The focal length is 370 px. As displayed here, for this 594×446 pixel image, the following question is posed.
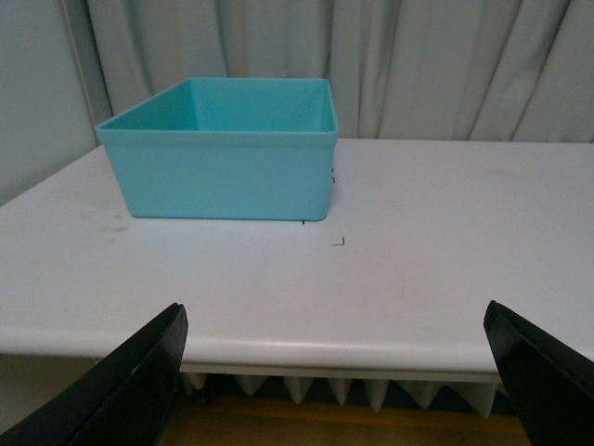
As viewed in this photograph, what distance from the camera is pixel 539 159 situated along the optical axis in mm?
625

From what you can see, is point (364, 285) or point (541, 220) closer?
point (364, 285)

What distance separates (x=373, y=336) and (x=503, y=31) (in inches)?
20.85

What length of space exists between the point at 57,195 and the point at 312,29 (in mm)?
451

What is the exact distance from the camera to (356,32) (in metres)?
0.58

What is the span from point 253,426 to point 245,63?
78.7cm

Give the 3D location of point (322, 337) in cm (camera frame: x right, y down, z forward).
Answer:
(2.1, 8.7, 29.4)

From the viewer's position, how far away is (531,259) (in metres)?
0.39

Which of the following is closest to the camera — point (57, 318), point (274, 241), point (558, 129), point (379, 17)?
point (57, 318)

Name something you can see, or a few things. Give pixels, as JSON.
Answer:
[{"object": "turquoise box", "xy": [224, 153]}]

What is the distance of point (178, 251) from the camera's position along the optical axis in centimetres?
39.8

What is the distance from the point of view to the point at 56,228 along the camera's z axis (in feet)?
1.44

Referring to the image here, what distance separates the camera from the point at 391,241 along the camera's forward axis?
0.42 metres

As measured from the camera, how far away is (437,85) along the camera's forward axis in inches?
24.12

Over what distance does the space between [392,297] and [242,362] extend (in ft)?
0.47

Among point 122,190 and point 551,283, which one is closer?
point 551,283

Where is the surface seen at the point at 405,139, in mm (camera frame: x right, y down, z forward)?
(203, -166, 693)

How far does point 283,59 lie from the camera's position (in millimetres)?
610
